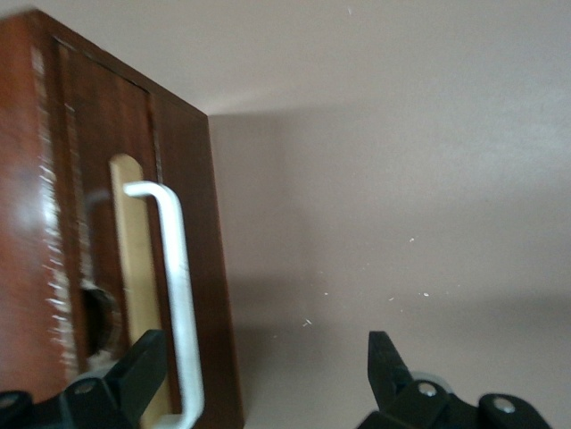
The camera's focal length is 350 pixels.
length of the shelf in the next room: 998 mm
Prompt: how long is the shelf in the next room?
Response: the shelf in the next room is 998 mm long.

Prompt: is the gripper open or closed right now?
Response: it's open

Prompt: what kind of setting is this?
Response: it's indoors, with a dark reddish-brown wooden cabinet in front of a plain greyish wall.

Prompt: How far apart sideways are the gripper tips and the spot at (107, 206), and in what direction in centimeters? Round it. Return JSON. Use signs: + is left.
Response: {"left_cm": 10}

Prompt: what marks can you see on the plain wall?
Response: small white specks

